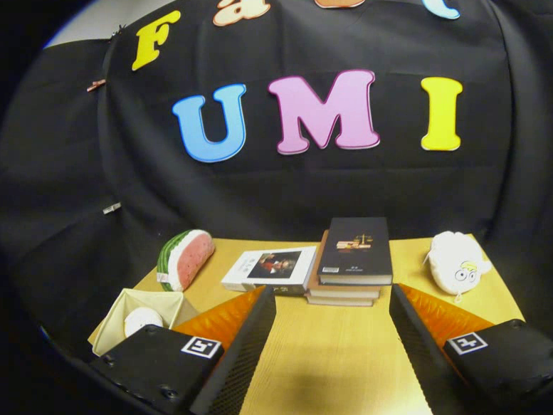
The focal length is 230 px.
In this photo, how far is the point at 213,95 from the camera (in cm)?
80.0

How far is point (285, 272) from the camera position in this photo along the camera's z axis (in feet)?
1.954

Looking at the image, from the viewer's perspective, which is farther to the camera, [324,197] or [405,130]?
[324,197]

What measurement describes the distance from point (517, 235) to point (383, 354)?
2.799 ft

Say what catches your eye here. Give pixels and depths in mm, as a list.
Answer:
- white book (271, 269): 636 mm
- watermelon-slice toy (183, 259): 708 mm
- wooden table (327, 368): 355 mm
- white open paper tray (178, 306): 408 mm
- white plush toy (457, 263): 409 mm

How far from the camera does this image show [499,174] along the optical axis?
0.620m

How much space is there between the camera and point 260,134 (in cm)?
82.2

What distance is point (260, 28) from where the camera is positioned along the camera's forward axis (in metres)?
0.642

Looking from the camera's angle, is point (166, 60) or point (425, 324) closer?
point (425, 324)

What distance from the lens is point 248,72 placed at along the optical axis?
28.82 inches

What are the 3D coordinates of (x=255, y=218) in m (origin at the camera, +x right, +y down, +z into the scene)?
(-0.088, 0.054, 0.972)

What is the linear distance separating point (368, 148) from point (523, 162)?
0.678 m

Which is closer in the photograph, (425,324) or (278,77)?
(425,324)

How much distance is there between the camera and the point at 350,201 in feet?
2.754

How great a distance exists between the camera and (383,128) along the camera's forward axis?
698mm

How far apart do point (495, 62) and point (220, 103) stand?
1144 mm

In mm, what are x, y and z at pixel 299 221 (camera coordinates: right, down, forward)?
(92, 65, 927)

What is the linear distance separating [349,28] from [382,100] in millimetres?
350
